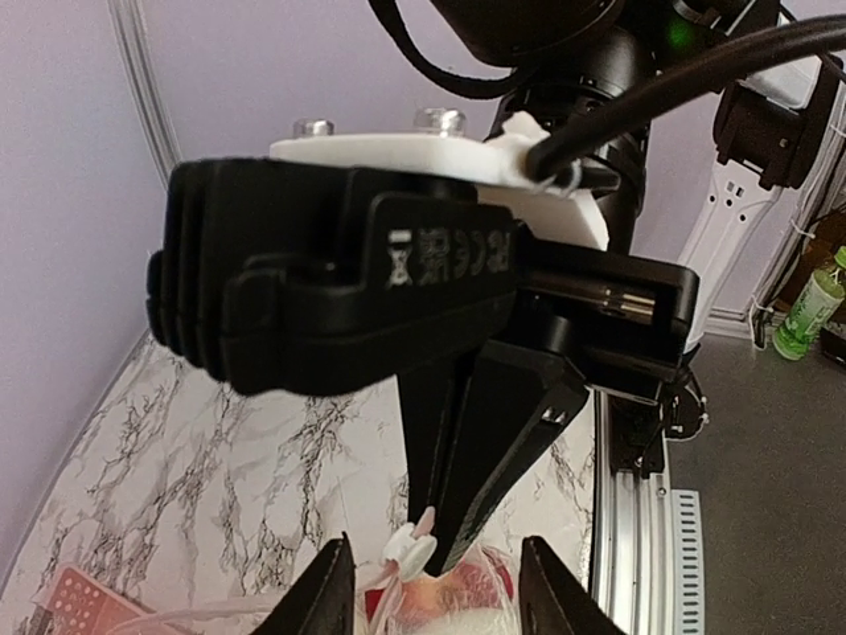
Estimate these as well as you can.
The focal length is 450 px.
the slider located at (415, 550) left/right from fingers (m) = left by 0.005
the slider located at (415, 550) ahead of fingertips along the gripper's pointing direction (m) = 0.016
